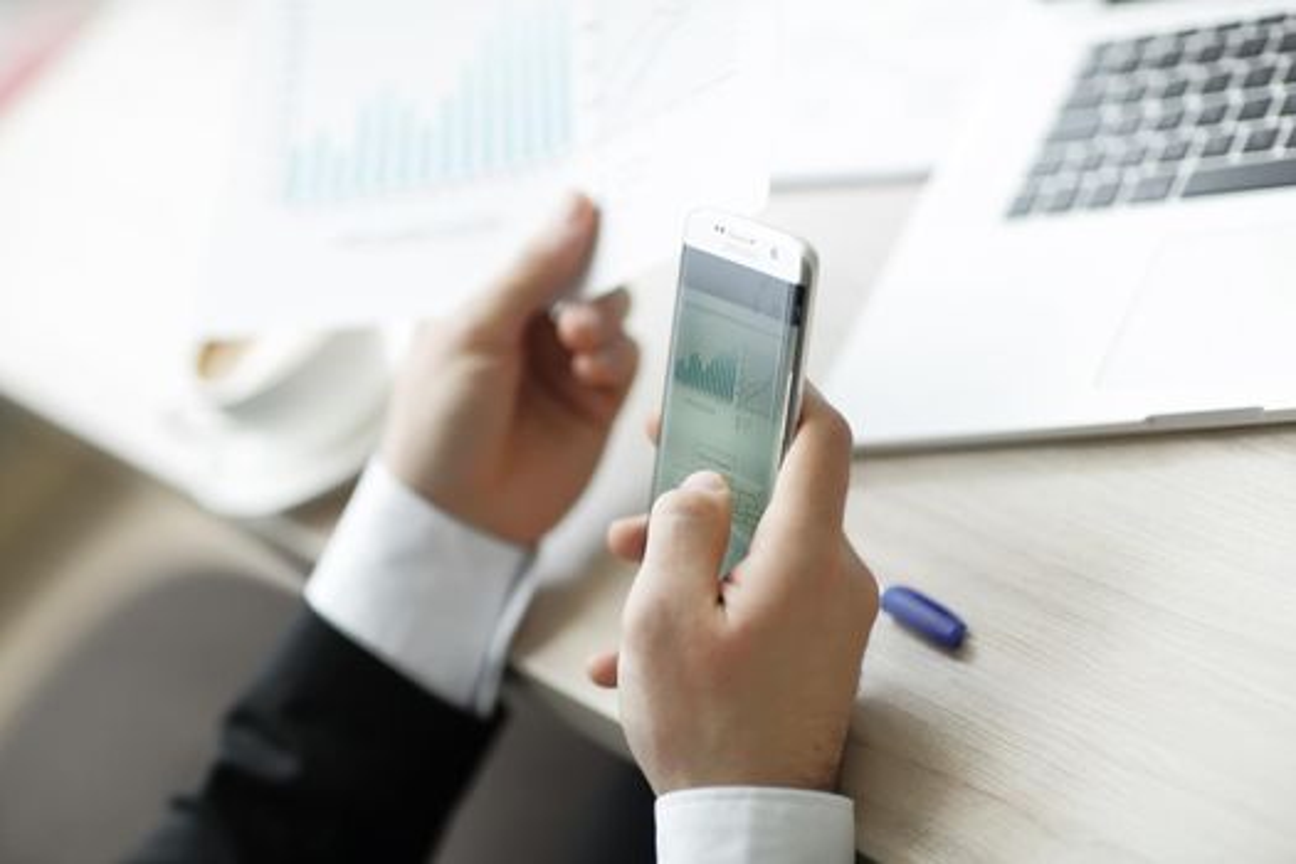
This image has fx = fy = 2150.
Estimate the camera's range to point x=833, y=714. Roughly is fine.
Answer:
0.66 m.
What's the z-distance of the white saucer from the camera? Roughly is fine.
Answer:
0.85 m.
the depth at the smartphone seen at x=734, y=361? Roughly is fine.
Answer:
0.68 m.
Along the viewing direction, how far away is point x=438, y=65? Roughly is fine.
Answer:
0.86 m.
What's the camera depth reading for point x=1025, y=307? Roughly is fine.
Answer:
0.74 m.
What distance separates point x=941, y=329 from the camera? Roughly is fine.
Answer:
0.75 m.
